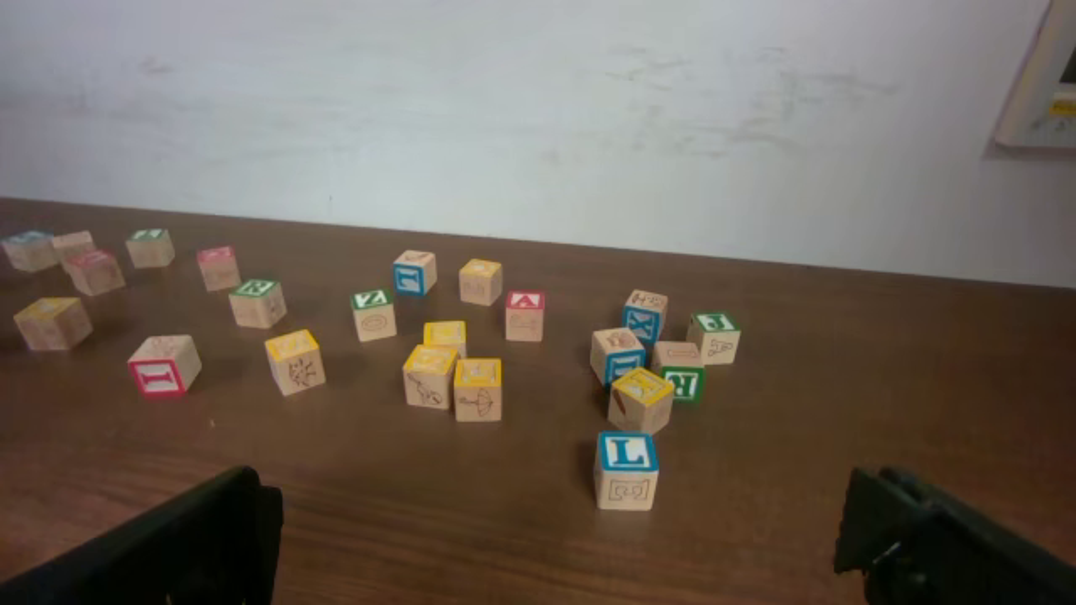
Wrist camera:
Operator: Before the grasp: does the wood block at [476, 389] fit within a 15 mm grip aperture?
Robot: nope
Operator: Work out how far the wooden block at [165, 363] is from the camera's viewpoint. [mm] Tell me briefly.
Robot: 373 mm.
